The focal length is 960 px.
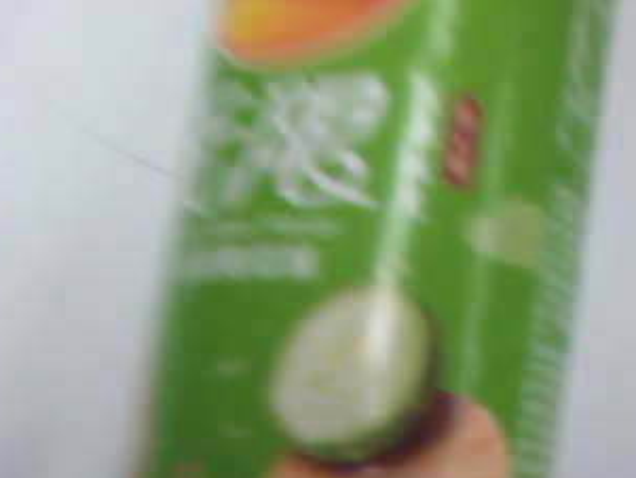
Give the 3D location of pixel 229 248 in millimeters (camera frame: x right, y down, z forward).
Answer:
(-12, 1, 126)

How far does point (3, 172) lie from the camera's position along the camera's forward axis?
19.4 cm

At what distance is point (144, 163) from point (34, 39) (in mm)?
35

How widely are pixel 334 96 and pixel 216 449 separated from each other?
48 mm

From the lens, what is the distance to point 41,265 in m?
0.191

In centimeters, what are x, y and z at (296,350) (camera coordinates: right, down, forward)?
(-0.3, 1.4, 12.0)

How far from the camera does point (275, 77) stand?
0.128 metres

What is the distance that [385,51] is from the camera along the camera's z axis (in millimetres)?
125

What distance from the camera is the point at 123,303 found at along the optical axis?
19.1cm

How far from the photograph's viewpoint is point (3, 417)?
0.612 ft

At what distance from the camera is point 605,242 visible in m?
0.196

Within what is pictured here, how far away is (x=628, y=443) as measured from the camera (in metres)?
0.190

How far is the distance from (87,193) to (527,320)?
10.2 cm

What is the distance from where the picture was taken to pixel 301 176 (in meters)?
0.124

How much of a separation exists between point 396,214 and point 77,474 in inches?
3.85

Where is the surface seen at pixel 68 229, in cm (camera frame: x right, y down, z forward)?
(-5.0, -0.2, 19.3)

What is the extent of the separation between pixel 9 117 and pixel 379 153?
0.337 feet
